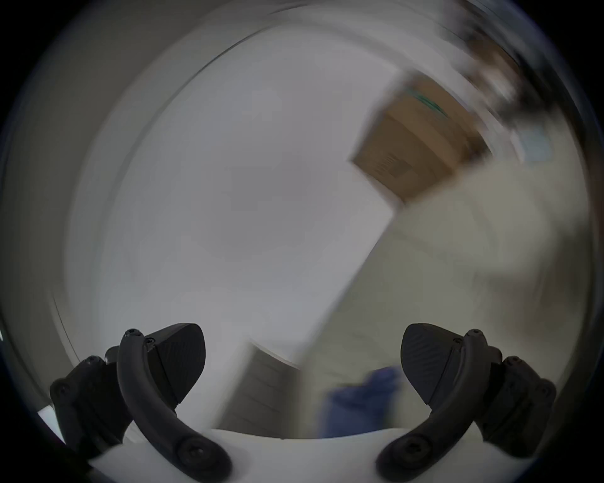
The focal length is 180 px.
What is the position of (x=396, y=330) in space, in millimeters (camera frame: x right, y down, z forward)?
(289, 272, 460)

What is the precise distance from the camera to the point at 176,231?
1289mm

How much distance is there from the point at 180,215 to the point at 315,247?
1.159 metres

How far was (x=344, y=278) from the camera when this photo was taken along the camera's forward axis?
1198 millimetres

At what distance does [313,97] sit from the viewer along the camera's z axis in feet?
3.892

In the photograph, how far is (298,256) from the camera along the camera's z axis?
1.224 m

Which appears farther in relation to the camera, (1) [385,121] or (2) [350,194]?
(2) [350,194]

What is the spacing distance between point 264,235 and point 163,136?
1.678 metres

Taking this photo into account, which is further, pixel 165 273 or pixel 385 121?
pixel 165 273

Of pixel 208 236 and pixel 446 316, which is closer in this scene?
pixel 446 316

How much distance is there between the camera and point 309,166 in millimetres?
1215

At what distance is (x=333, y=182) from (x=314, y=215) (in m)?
0.276

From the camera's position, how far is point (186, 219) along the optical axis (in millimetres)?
1282

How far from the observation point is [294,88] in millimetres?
1190

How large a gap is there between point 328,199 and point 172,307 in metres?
1.628

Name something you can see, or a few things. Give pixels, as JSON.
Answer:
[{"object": "blurred blue mass", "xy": [359, 405]}]

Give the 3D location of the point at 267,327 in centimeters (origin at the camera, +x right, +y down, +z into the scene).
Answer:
(-26.1, 64.1, 123.3)

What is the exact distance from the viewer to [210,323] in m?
1.256
